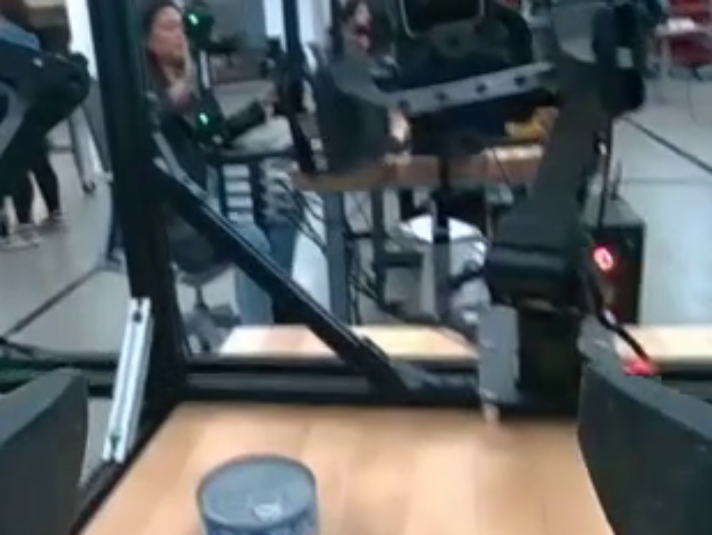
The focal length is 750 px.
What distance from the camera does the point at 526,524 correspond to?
1.745 feet

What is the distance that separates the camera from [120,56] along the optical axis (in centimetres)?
62.7

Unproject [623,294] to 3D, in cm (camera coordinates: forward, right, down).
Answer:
(248.9, 83.8, 8.4)

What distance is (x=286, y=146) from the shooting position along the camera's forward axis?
209.7cm

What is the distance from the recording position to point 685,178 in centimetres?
472.5

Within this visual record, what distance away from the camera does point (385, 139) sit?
1.297 feet

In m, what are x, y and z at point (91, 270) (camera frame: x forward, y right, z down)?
(3.705, -1.356, 0.017)

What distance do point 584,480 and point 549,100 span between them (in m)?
0.30

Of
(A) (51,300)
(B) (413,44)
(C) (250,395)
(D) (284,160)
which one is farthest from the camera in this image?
(A) (51,300)

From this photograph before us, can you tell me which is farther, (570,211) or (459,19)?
(570,211)

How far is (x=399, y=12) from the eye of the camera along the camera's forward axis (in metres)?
0.40

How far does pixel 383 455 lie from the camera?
621 mm

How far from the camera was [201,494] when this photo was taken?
0.52 m

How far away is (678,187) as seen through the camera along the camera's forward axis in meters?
4.55

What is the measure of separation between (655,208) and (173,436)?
4.04m

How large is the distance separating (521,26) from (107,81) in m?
0.38

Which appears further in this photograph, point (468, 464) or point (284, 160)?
point (284, 160)

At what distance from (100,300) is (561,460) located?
3011mm

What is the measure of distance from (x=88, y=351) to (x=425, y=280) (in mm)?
2390

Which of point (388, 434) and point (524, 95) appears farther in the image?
point (388, 434)

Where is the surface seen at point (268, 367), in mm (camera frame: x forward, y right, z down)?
(749, -90, 100)

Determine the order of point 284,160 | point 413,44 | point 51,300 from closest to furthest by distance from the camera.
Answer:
point 413,44
point 284,160
point 51,300

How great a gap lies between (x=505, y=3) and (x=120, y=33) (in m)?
0.35
